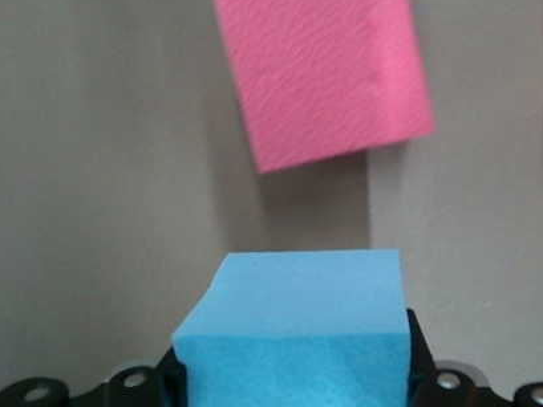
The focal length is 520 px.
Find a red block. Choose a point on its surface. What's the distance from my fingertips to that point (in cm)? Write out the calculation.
Where the fingertips would meet: at (306, 352), depth ≈ 16.4 cm
Red block: at (321, 61), depth ≈ 16.5 cm
Ahead = object depth - fingertip depth = 16.5 - 16.4 = 0.1 cm
Right of the fingertips ≈ 0.5 cm
Down from the fingertips ≈ -9.3 cm
Distance = √(ahead² + right² + down²) = √(0.1² + 0.5² + (-9.3)²) = 9.3 cm
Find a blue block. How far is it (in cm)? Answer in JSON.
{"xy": [295, 357], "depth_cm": 11.9}
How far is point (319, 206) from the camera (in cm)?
23.4
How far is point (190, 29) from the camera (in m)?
0.222
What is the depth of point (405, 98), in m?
0.167
